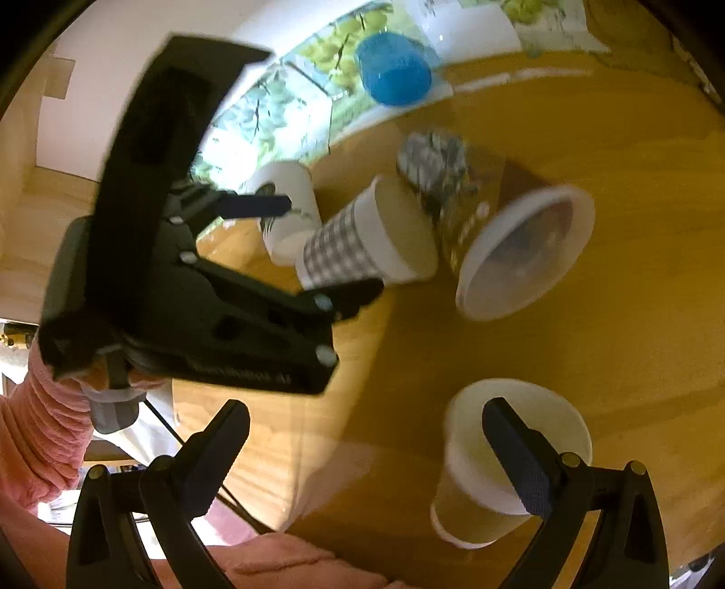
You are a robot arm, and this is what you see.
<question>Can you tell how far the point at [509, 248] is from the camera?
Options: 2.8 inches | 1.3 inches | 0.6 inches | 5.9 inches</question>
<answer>5.9 inches</answer>
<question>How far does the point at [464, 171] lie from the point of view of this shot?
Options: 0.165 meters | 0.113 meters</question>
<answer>0.113 meters</answer>
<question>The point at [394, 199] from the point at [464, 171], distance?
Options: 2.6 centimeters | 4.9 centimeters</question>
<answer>4.9 centimeters</answer>
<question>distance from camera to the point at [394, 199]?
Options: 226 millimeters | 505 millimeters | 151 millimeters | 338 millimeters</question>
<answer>151 millimeters</answer>
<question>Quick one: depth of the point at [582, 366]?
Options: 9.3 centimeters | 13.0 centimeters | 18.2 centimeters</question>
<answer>13.0 centimeters</answer>
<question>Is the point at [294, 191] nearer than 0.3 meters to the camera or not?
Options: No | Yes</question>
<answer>Yes</answer>
